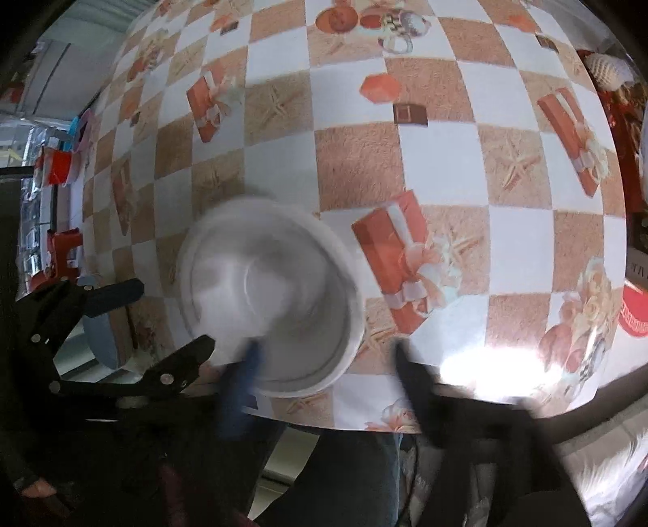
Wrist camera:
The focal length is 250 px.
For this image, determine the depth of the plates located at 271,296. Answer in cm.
19.5 cm.
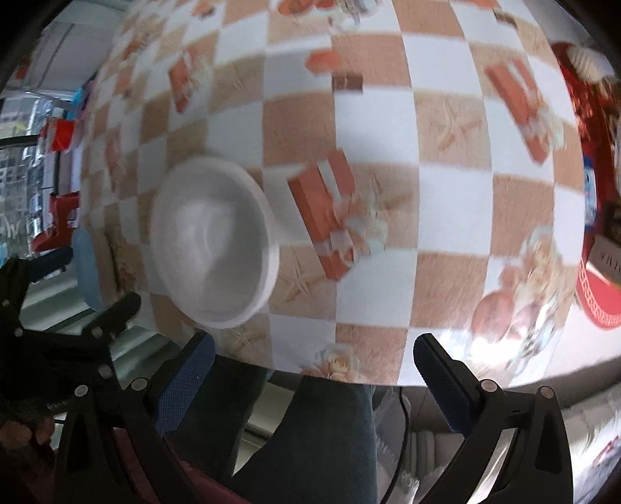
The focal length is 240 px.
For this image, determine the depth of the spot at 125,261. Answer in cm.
29.4 cm.
